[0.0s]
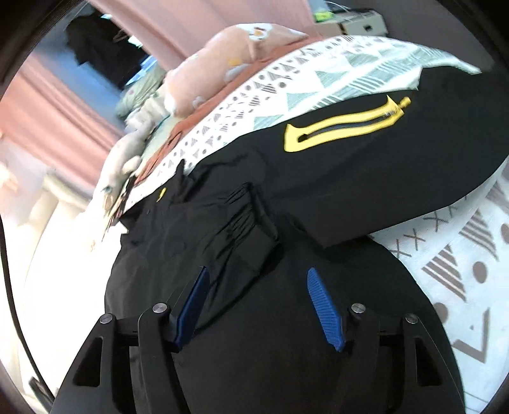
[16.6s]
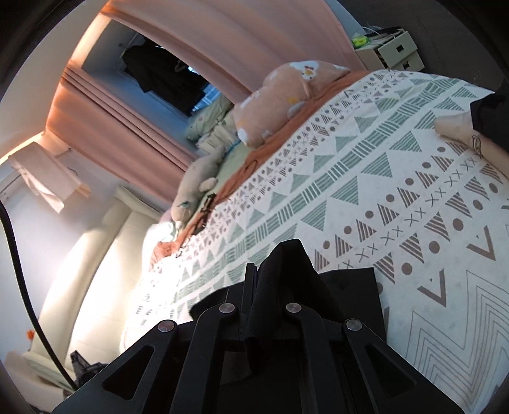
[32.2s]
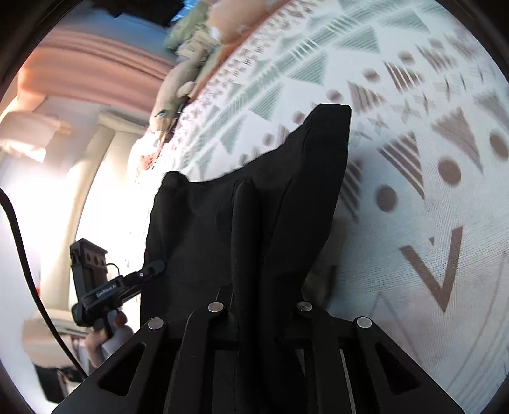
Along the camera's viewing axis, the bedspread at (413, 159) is 91 mm out.
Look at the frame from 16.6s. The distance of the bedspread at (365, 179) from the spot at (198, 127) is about 1628 mm.
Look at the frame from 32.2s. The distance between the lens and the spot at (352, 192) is 124 mm.
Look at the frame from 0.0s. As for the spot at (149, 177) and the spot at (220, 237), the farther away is the spot at (149, 177).
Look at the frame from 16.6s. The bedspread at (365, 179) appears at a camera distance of 330 mm.
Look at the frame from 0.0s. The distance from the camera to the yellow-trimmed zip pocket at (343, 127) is 198 mm.
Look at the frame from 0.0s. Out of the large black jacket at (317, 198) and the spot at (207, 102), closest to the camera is the large black jacket at (317, 198).
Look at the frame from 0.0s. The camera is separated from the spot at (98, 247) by 681 mm.
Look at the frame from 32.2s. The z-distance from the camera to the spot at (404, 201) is 94 mm.
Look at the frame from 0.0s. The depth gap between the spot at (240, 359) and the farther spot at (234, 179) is 128 mm.
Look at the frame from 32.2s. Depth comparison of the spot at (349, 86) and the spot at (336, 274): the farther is the spot at (349, 86).
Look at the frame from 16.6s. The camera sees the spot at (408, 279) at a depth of 179 mm.
